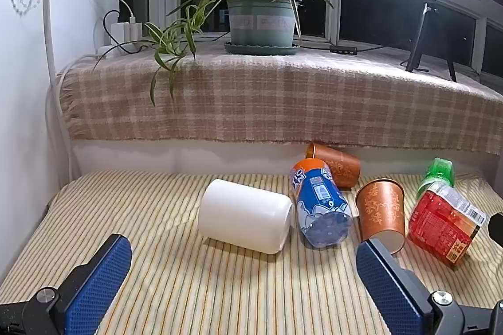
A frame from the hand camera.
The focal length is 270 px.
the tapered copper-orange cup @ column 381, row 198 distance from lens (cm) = 31.1
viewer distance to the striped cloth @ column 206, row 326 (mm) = 227
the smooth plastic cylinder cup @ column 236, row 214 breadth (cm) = 6.8
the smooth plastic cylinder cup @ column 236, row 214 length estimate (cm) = 10.1
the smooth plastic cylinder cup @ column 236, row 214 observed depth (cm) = 29.2
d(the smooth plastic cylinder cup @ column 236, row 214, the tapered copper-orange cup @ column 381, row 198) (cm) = 18.4
